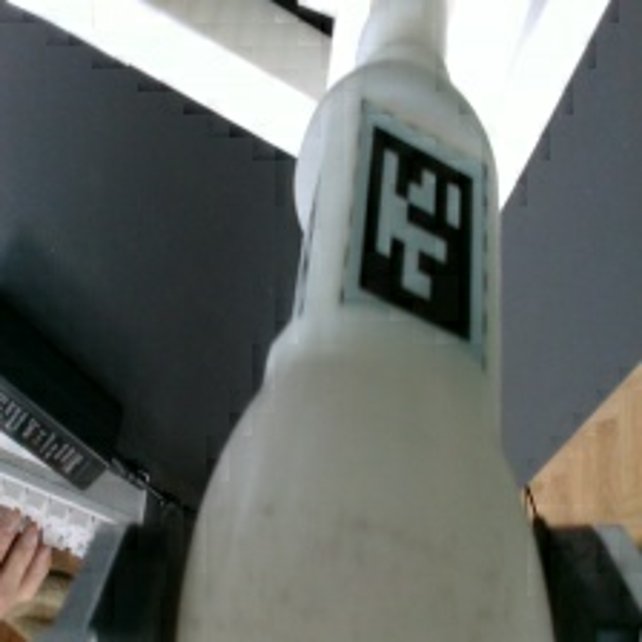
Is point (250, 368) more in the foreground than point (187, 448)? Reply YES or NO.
YES
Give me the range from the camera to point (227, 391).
I'd estimate 35.9 cm.
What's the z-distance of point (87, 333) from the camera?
Maybe 33.9 cm.
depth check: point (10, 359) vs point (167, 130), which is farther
Point (10, 359).
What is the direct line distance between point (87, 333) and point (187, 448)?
The distance is about 10.5 cm.
